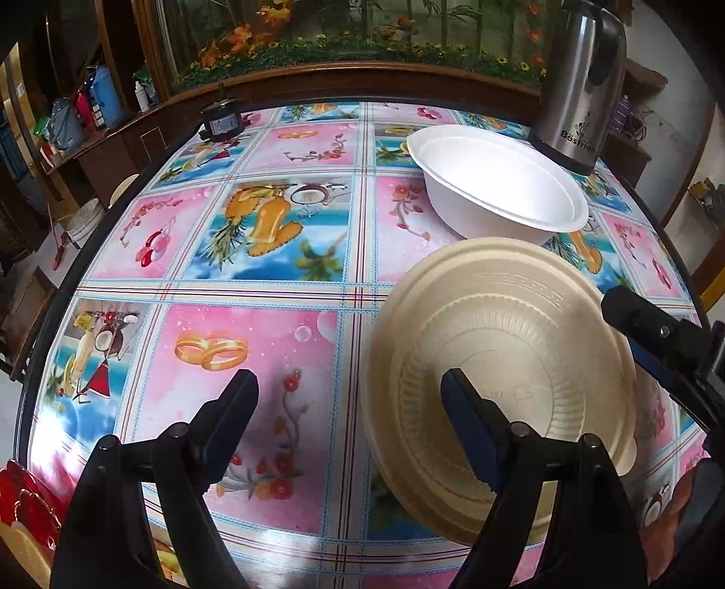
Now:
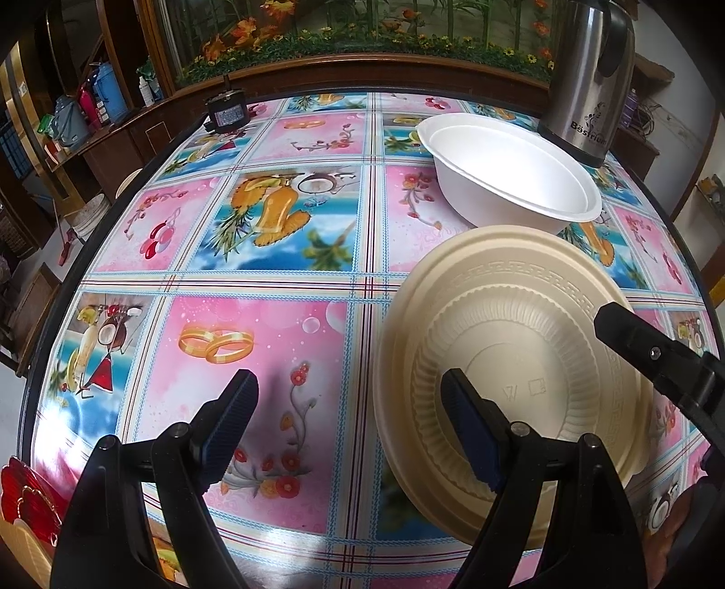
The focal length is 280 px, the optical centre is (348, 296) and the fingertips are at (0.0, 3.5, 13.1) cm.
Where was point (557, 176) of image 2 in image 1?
[544, 187]
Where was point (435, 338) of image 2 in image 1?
[422, 346]
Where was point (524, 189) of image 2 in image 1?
[512, 201]
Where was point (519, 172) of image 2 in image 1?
[508, 183]
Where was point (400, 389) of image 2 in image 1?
[388, 396]
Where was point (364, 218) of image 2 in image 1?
[355, 229]
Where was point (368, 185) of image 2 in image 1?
[359, 196]
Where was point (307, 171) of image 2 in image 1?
[299, 182]
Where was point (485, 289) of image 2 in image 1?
[471, 298]
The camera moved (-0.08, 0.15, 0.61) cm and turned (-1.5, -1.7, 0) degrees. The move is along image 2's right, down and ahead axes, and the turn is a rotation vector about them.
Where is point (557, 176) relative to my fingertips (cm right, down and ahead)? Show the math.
In image 1: (544, 187)
Lens distortion: too large to triangulate
Depth ≈ 17.6 cm
Right of the camera ≈ 18.2 cm
Down from the camera ≈ -10.5 cm
From the fingertips = (right, down, depth) - fingertips = (18.2, -10.5, 17.6) - (0.0, 3.5, 13.1) = (18.2, -14.0, 4.5) cm
Would the fingertips close on that exact spot? no
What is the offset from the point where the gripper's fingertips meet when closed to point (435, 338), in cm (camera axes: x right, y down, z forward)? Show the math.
In image 1: (422, 346)
Lens distortion: small
Without the rotation = (422, 346) rotated by (1.5, 1.7, 0) degrees = (431, 339)
Disparity in x = 431 - 435 = -4 px, too small to triangulate
Depth ≈ 13.9 cm
Right of the camera ≈ 4.5 cm
Down from the camera ≈ 2.2 cm
From the fingertips = (right, down, depth) - fingertips = (4.5, 2.2, 13.9) - (0.0, 3.5, 13.1) = (4.5, -1.3, 0.8) cm
Would the fingertips close on that exact spot? maybe
